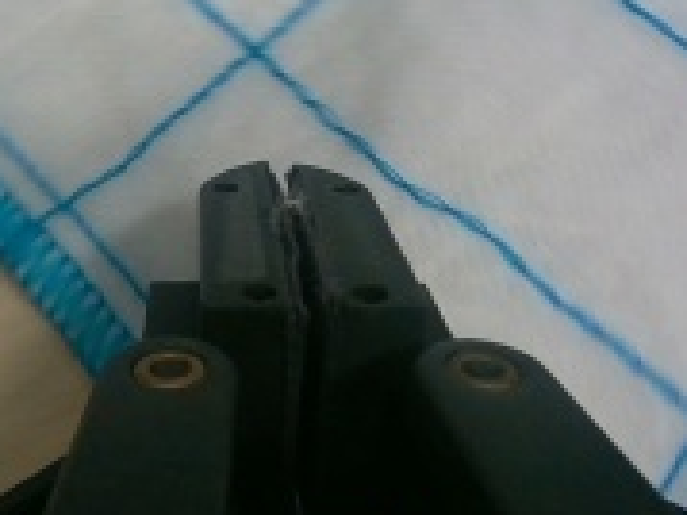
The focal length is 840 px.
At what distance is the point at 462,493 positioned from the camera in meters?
0.065

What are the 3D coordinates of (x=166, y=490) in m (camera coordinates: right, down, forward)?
(-0.012, 0.016, 0.058)

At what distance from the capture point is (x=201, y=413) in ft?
0.216

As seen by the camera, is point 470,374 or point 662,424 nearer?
point 470,374

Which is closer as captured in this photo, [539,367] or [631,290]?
[539,367]

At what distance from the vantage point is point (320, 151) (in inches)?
4.85

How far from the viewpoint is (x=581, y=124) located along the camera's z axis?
0.136 meters

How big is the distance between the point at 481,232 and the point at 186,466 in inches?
2.92

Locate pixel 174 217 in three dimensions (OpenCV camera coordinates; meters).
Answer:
(-0.024, -0.006, 0.114)

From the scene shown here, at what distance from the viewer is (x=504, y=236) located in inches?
4.94

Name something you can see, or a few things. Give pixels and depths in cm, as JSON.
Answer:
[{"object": "cloth", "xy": [458, 21], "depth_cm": 13.8}]

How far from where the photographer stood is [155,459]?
60mm

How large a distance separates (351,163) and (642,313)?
46 millimetres

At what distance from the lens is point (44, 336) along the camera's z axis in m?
0.104

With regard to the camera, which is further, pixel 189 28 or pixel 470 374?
pixel 189 28

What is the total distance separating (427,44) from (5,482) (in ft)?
0.295

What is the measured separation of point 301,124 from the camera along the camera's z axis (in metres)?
0.124
